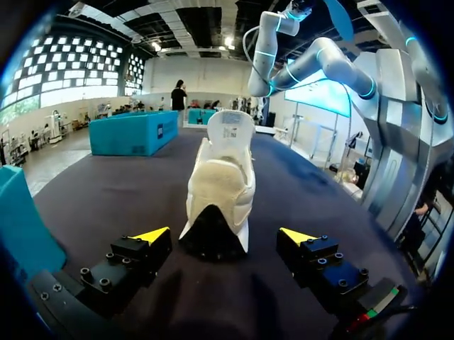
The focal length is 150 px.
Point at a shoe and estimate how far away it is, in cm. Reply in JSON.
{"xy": [221, 185], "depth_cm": 13.7}
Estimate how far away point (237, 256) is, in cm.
17.3
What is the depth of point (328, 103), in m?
1.498
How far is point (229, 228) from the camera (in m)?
0.147
